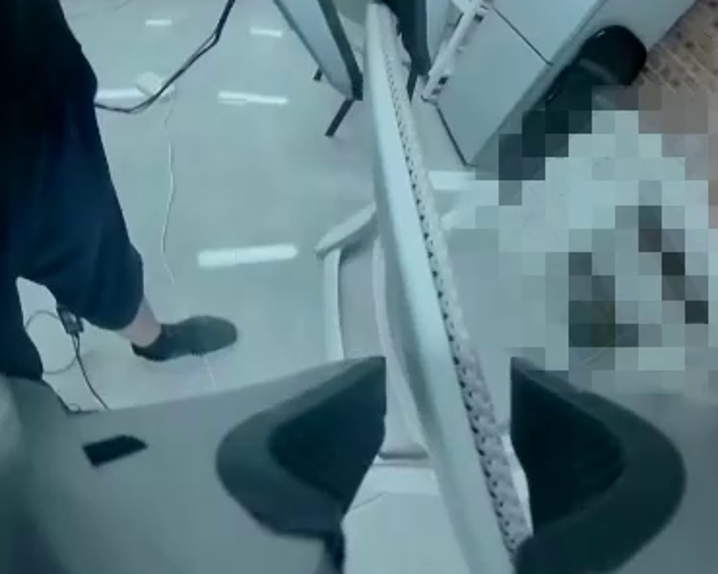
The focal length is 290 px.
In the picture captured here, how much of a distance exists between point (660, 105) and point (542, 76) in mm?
645

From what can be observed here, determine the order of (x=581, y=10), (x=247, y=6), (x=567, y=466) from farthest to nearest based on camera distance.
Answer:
(x=247, y=6)
(x=581, y=10)
(x=567, y=466)

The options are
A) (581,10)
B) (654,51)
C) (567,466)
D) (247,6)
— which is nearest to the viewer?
(567,466)

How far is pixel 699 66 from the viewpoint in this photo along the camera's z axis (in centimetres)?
43.4

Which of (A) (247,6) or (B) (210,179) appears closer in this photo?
(B) (210,179)

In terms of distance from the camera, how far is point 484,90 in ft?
3.448

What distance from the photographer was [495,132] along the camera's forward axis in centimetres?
107.1

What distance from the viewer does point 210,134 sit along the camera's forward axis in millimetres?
1046

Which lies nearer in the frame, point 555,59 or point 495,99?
point 555,59

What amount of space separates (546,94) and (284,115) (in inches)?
45.00

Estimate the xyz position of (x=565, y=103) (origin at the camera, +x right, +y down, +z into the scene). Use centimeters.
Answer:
(83.6, -75.3, 84.7)

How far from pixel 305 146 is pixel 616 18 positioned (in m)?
1.336

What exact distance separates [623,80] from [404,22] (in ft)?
4.698

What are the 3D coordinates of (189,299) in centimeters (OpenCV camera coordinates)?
(-49.3, 5.0, 85.5)

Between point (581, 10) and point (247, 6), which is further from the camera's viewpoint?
point (247, 6)

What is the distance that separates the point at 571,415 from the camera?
0.059 metres

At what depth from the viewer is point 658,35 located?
0.497 m

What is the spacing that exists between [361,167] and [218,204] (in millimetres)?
567

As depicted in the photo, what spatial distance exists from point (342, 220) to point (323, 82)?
0.839 meters

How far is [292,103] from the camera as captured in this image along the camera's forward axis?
119.7cm

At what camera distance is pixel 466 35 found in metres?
1.076

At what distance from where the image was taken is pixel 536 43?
0.715 m

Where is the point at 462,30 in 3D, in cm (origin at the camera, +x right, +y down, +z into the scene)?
(44.3, -126.2, 102.3)
